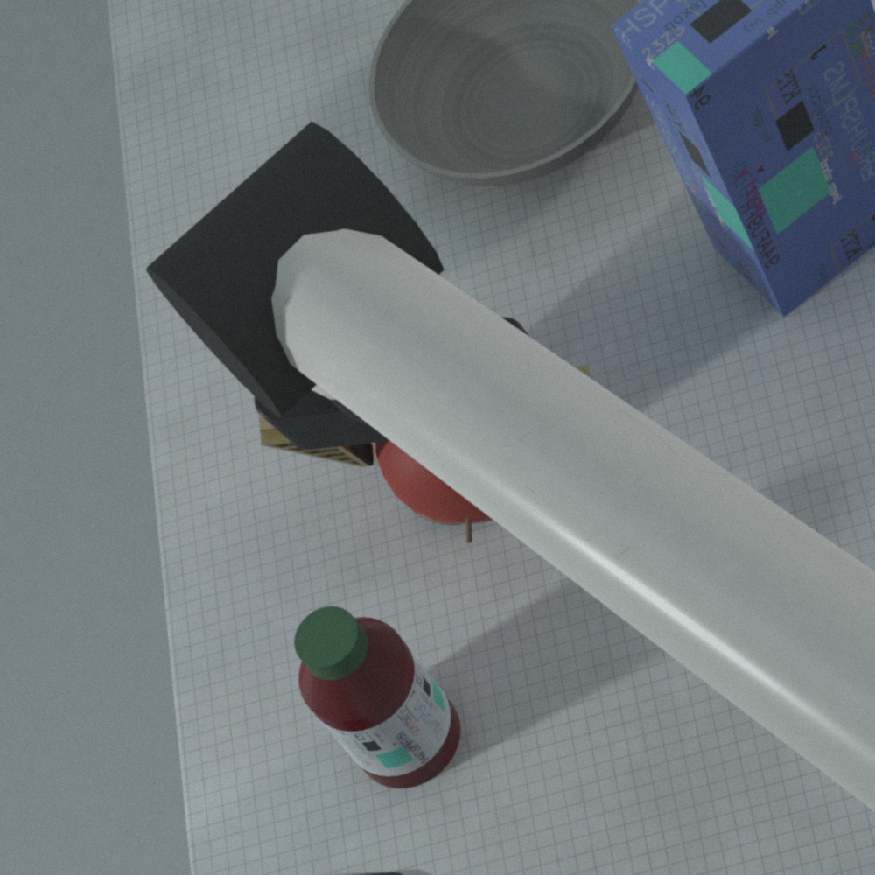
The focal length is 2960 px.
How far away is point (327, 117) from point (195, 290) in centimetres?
61.7

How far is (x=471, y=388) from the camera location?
92.1cm

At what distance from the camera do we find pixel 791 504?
1.388 meters

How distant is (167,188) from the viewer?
161.7 centimetres

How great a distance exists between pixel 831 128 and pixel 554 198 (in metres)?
0.202

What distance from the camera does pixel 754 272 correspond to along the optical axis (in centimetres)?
142.7

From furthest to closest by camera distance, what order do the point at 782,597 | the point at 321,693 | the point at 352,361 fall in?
1. the point at 321,693
2. the point at 352,361
3. the point at 782,597

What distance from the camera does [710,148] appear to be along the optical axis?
132.5cm

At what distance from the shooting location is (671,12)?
1.318 meters

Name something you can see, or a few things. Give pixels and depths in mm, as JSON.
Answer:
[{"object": "bowl", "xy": [500, 85], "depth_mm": 1570}]

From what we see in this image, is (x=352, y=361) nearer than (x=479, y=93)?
Yes

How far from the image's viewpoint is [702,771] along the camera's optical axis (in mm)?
1335

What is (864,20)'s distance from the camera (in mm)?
1327

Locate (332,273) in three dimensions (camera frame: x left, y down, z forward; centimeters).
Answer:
(3.5, -5.4, 98.3)

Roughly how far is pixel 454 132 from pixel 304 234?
571 millimetres

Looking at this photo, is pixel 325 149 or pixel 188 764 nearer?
pixel 325 149

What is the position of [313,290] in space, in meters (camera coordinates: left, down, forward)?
(0.041, -0.049, 0.984)

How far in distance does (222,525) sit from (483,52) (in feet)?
0.975
